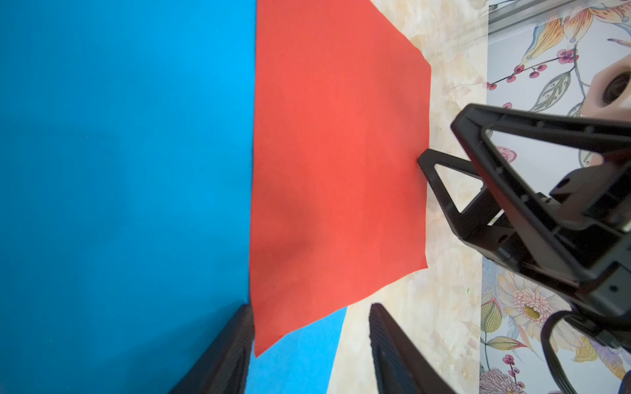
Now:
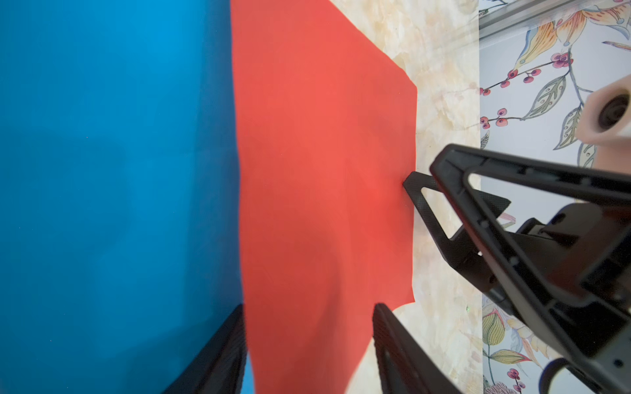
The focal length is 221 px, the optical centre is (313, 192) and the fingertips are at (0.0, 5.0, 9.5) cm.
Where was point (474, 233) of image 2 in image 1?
[489, 178]
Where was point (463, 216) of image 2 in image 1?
[480, 164]
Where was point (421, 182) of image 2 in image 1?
[434, 158]
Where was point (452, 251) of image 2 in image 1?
[461, 223]
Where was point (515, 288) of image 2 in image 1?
[524, 220]
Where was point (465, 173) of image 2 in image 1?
[482, 127]
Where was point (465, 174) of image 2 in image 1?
[483, 129]
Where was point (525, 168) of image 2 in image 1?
[536, 122]
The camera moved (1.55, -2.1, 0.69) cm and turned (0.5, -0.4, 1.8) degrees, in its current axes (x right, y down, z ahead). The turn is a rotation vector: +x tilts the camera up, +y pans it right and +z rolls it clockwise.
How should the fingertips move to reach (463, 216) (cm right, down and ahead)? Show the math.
Same point in image 1: (480, 164)
Lens distortion: small
Without the rotation = (480, 164) rotated by (-0.5, 0.4, -1.8) degrees = (481, 161)
Parallax in y = 161 - 216 = -55 px
Pixels from centre = 161 - 192 = -31 px
Depth = (focal length · move down - pixels from centre · move ahead) / parallax = (221 · (-2.1) - (-31) · 0.69) / (-55) = (-464.1 - (-21.39)) / (-55) = -442.71 / (-55) = 8.0 cm
Right of the camera = (x - centre x) · depth / focal length = (463 - 313) · 8.0 / 221 = 5.4 cm
Down from the camera = (y - centre y) · depth / focal length = (216 - 192) · 8.0 / 221 = 0.9 cm
Offset = (right, down, depth) - fingertips = (5.4, 0.9, 8.0) - (0.0, 5.0, 9.5) = (5.4, -4.1, -1.5) cm
Is that point where the fingertips would close? no
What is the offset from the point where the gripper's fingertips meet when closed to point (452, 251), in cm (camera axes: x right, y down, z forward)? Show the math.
Same point in image 1: (461, 223)
Lens distortion: small, but non-square pixels can throw off triangulation
Estimated depth ≈ 17.8 cm
Right of the camera ≈ 11.2 cm
Down from the camera ≈ 4.4 cm
Offset = (right, down, depth) - fingertips = (11.2, 4.4, 17.8) - (0.0, 5.0, 9.5) = (11.2, -0.6, 8.3) cm
Is that point where the fingertips would close? no
